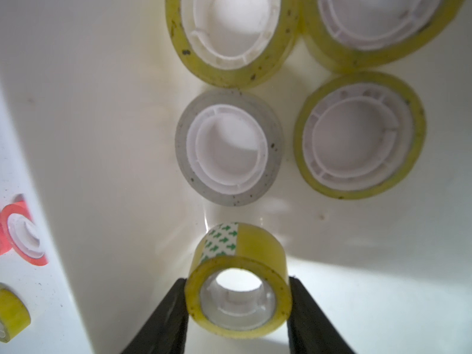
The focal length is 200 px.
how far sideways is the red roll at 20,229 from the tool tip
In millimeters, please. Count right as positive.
-186
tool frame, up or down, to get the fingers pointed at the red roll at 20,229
down
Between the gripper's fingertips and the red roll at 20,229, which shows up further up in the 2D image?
the red roll at 20,229
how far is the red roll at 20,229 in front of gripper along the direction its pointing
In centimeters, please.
6.9
